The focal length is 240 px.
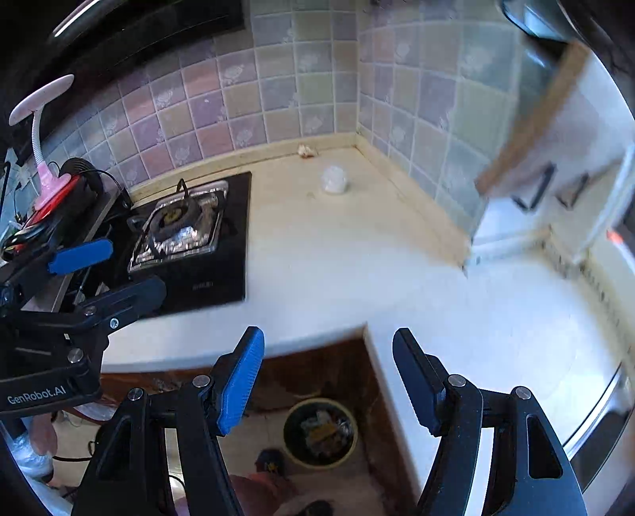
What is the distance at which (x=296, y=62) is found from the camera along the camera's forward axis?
463 millimetres

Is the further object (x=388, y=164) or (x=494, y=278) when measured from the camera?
(x=388, y=164)

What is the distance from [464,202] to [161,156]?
31.23 inches

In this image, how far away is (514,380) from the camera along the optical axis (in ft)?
0.781

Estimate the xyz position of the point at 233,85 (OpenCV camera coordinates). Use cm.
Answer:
(-24.7, -49.3, 47.3)

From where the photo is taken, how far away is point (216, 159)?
0.582 metres

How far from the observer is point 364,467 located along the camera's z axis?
0.731 m

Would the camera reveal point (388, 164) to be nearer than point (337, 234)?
No

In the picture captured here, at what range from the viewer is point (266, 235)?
0.388 m

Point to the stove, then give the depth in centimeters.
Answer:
(187, 226), 39.7 centimeters

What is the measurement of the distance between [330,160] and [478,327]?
0.459 metres

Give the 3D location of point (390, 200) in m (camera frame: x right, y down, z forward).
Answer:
(0.118, -0.135, 0.435)

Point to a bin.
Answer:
[320, 433]

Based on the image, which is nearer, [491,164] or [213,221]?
[491,164]

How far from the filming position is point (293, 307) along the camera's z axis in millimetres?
313

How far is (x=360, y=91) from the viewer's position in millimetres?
541

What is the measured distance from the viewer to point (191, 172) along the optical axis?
1.902ft

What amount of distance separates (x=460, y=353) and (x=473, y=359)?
0.022 metres

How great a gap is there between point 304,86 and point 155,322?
2.137 ft
